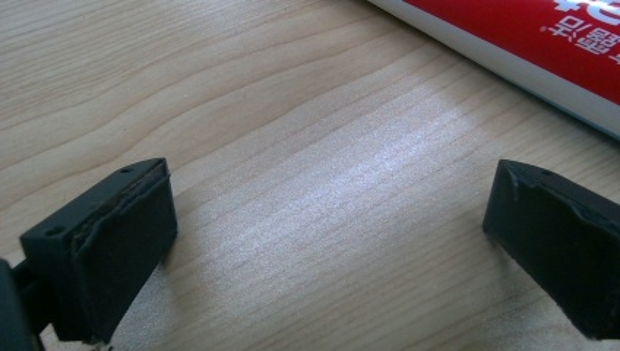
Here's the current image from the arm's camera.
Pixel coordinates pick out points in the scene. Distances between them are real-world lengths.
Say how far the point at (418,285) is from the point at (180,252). 71 millimeters
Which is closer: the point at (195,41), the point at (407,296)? the point at (407,296)
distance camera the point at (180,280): 92 millimeters
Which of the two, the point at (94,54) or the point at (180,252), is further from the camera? the point at (94,54)
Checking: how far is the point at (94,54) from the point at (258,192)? 86 millimeters
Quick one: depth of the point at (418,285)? 93 millimeters
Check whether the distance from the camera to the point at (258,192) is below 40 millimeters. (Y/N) N
